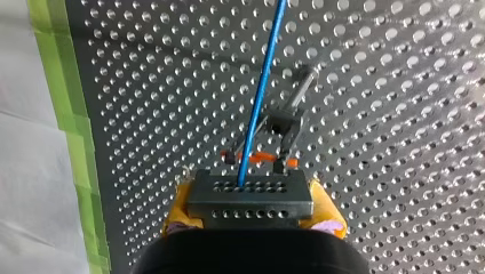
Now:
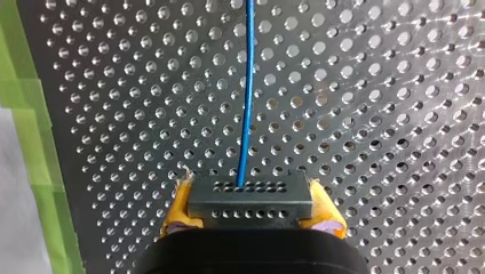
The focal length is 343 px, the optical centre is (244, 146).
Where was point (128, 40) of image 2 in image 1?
[159, 110]
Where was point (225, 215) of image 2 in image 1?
moved
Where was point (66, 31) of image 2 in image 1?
[114, 92]
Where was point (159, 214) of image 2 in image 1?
hidden
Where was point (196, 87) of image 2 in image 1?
[205, 153]
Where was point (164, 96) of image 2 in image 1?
[181, 153]
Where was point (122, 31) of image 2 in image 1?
[156, 103]
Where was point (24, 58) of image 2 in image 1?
[79, 101]
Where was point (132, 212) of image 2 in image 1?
[147, 221]
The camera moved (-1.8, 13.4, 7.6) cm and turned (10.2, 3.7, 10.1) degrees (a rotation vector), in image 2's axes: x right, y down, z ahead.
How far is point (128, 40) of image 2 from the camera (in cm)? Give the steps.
Match in image 1: (159, 110)
Lens distortion: small
Corrected for the turn = (159, 110) rotated by (-10.2, -3.7, -10.1) degrees = (135, 189)
Parallax in y = 189 − 40 = 149 px
Pixels from centre = 189 − 146 = 43 px
Depth = (focal length × move down − pixels from centre × move ahead) / parallax = (343 × 13.4 − 43 × 7.6) / 149 = (4596.2 − 326.8) / 149 = 4269.4 / 149 = 28.7 cm
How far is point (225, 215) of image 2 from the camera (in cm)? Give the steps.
Match in image 1: it moved, so can't triangulate
Depth ≈ 11.1 cm
